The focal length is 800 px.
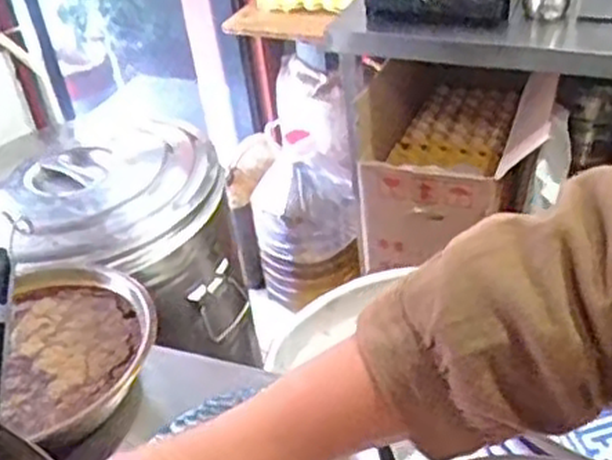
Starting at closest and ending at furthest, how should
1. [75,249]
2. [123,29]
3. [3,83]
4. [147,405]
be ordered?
[147,405], [75,249], [3,83], [123,29]

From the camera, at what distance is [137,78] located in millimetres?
2608

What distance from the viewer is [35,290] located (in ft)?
2.87

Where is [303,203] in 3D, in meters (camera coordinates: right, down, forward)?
(-0.005, -0.063, 1.917)

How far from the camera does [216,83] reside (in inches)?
91.51

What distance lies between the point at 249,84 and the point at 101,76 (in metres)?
0.65

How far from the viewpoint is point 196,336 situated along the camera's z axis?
1170mm

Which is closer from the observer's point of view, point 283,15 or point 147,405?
point 147,405

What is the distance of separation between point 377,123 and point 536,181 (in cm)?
46.4

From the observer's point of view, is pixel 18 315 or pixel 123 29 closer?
pixel 18 315

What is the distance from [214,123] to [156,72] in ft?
0.89

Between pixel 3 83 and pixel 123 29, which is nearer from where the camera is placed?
pixel 3 83

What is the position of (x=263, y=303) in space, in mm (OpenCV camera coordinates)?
(-113, 196, 2180)

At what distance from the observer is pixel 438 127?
2.05 metres

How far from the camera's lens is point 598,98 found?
2.00 meters

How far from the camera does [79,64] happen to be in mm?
2568

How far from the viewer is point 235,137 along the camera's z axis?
8.097 ft

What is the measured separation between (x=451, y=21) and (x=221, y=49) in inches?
30.30

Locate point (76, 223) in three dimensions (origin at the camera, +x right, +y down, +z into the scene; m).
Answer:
(-0.305, -0.010, 1.104)

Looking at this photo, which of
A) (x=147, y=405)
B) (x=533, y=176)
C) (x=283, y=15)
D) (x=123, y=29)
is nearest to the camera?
(x=147, y=405)

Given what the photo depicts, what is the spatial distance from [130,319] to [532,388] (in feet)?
1.80

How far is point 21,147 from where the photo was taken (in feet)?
4.64

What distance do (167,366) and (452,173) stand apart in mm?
999
